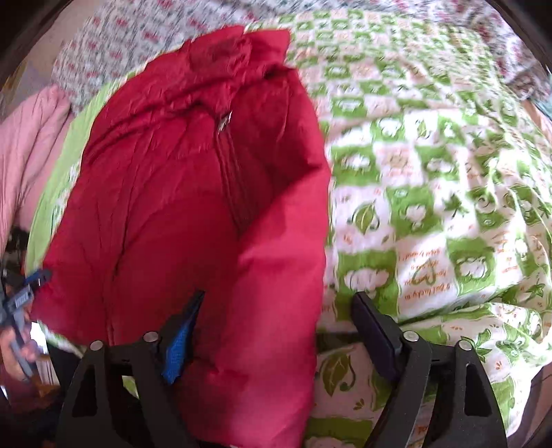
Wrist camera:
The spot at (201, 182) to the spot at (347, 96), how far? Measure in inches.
Close to 7 inches.
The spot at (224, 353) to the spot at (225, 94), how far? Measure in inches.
Close to 10 inches.
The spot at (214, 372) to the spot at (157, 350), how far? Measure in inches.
Close to 1 inch.
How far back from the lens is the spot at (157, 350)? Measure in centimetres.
I'd estimate 6 centimetres.
